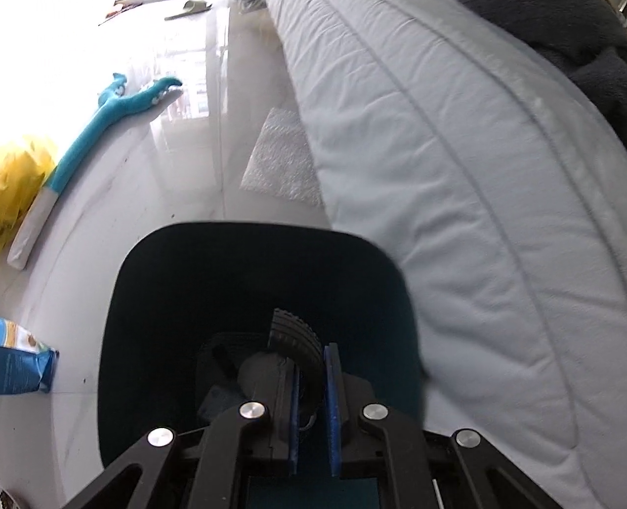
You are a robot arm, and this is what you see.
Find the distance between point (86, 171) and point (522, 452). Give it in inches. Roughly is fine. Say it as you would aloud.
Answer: Thirty-three inches.
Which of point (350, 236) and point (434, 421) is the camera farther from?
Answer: Point (350, 236).
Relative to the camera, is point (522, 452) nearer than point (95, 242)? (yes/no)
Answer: Yes.
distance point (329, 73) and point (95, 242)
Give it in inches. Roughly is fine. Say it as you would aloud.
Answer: Twenty inches.
